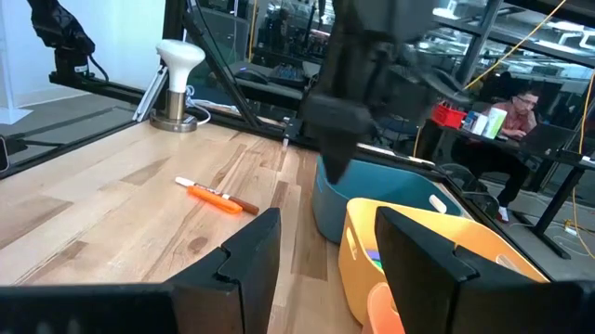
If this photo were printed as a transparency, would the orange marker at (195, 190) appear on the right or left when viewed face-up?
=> left
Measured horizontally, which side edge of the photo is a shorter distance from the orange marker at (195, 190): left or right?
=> left
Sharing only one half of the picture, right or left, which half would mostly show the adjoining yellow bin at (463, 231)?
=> right
